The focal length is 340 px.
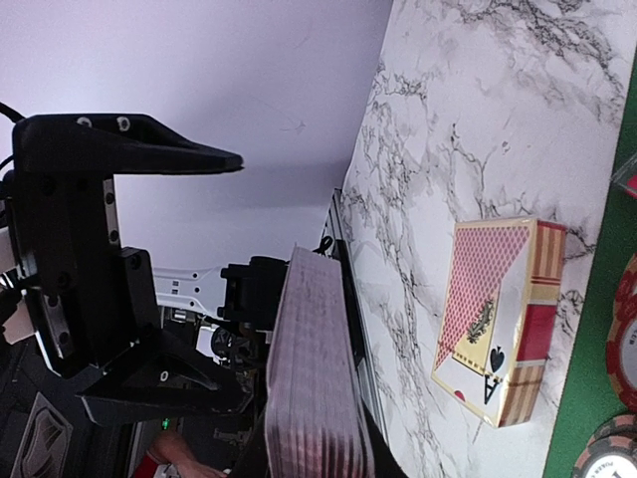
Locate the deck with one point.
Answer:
[318, 378]

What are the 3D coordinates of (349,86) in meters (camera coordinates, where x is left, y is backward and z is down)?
(-0.059, -0.483, -0.227)

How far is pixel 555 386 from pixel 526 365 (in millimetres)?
18

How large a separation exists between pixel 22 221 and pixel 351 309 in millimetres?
350

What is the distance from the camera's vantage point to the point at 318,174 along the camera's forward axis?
57.6cm

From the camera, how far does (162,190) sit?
1.845 feet

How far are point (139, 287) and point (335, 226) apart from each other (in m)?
0.413

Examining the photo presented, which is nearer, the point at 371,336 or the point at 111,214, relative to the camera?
the point at 111,214

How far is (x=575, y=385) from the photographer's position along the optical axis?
9.7cm

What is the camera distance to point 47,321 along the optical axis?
121 millimetres

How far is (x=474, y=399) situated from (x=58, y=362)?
199 millimetres

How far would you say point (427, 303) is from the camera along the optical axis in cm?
23.5

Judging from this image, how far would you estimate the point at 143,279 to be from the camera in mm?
165

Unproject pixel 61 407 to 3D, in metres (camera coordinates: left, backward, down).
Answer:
(2.351, -2.359, 1.613)

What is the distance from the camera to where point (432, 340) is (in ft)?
0.723

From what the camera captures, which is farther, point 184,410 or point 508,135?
point 508,135

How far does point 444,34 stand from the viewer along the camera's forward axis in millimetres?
237
